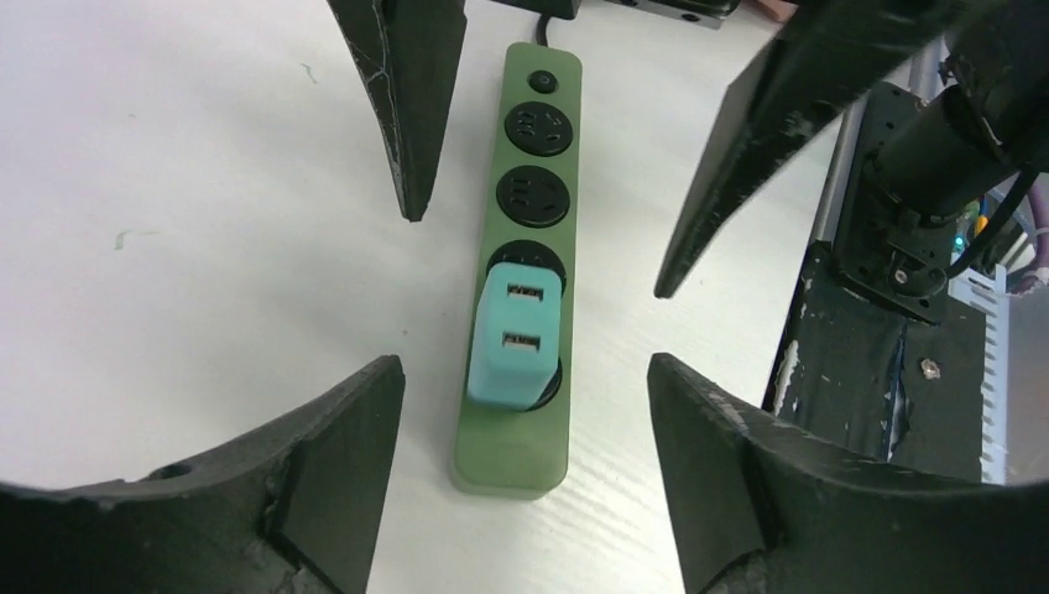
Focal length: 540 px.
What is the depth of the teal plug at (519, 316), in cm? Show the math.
Real span ≈ 5.0 cm
Opposite edges: (507, 408), (526, 267)
Span in the image = √((526 - 507)² + (408 - 267)²) = 142 px
Depth = focal length × real span / span in the image = 540 × 5.0 / 142 = 19.0 cm
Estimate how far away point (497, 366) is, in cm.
17.0
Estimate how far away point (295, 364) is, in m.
0.23
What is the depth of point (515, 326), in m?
0.18
